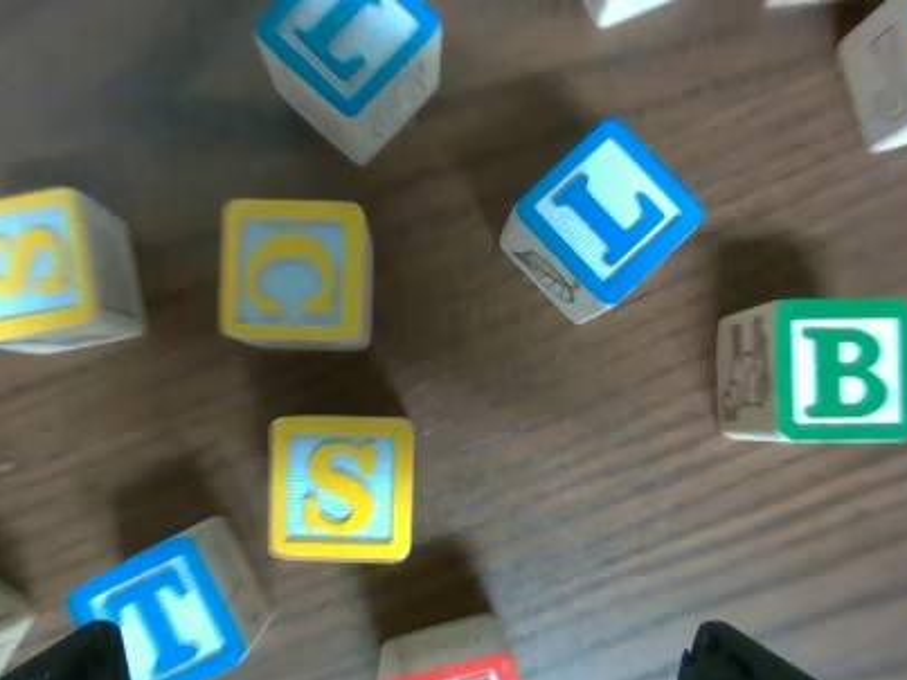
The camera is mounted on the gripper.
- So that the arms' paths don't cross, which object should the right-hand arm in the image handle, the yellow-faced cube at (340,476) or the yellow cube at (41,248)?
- the yellow-faced cube
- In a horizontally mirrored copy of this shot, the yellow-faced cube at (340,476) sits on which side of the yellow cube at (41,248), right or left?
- left
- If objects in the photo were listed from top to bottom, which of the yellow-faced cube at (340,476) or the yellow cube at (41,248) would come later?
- the yellow-faced cube
